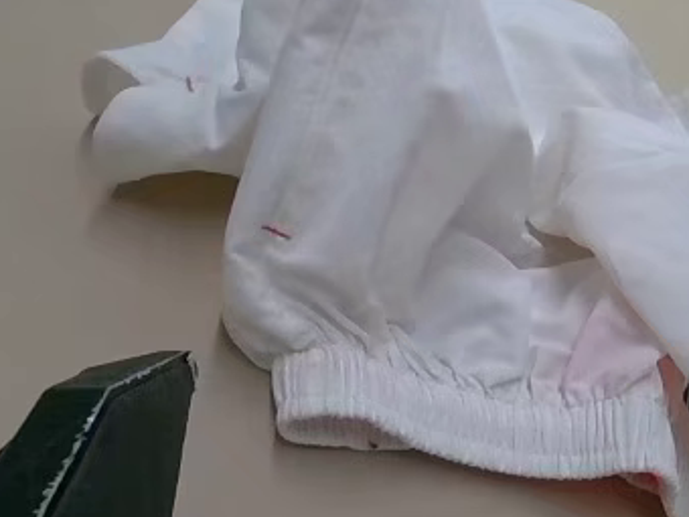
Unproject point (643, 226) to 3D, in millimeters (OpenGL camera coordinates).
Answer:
(84, 9, -220)

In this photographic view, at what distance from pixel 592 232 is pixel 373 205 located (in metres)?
0.071

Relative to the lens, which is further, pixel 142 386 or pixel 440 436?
pixel 440 436

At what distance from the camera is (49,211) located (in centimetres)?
22.0

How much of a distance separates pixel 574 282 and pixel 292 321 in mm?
96

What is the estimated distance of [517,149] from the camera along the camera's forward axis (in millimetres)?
232

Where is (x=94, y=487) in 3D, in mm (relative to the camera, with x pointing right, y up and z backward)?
(-21, -19, -67)

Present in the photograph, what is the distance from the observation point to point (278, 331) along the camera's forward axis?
0.198 m

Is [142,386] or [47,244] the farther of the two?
[47,244]

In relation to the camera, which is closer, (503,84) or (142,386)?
(142,386)

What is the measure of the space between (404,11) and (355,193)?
1.88 inches

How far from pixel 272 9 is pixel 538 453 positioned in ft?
0.451

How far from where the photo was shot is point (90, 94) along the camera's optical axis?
0.782ft

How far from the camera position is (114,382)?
0.077 meters

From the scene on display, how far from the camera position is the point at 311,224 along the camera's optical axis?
0.200m

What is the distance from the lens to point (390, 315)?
21.4cm

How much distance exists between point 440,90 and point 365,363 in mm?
73

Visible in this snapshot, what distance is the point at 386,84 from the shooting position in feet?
0.671

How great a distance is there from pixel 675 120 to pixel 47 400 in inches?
10.82

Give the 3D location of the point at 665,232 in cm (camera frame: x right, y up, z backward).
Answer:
(8.8, 0.7, -21.5)

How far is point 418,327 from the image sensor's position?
221 mm
